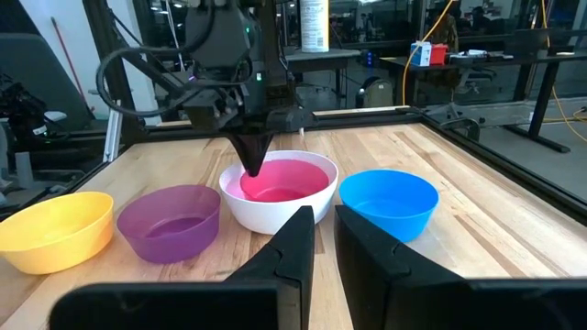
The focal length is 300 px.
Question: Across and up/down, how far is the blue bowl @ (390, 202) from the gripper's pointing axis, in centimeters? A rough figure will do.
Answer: To center the blue bowl @ (390, 202) on the tool axis, the gripper moves 12 cm right and 14 cm down.

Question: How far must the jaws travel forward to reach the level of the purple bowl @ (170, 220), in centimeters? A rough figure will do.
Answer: 26 cm more.

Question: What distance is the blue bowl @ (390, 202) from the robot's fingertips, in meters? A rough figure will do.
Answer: approx 0.33 m

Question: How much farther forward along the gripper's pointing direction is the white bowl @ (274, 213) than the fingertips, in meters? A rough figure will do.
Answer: The white bowl @ (274, 213): 0.19 m.

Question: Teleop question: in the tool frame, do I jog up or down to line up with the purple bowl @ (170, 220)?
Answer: It's down.

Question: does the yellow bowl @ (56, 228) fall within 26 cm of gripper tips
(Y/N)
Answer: N

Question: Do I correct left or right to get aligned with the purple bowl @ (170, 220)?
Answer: I'd say left.

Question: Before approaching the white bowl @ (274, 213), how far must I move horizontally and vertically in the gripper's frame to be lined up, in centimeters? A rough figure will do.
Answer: The gripper should go 4 cm left and 11 cm down.

